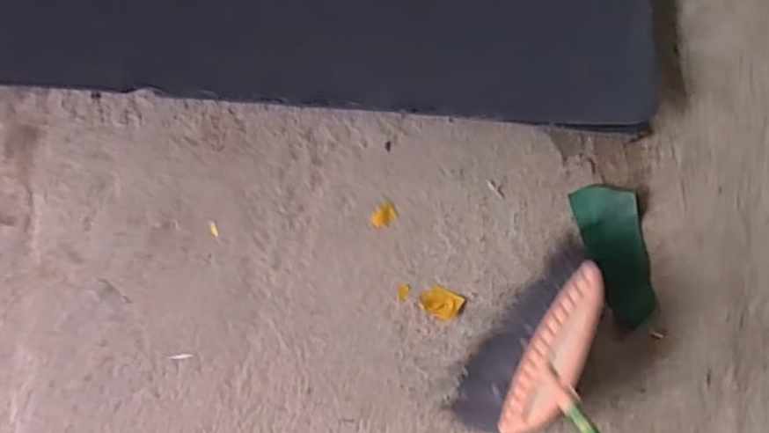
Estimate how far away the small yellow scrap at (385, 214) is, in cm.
93.1
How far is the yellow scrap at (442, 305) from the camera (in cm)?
89.5
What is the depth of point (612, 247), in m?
0.882
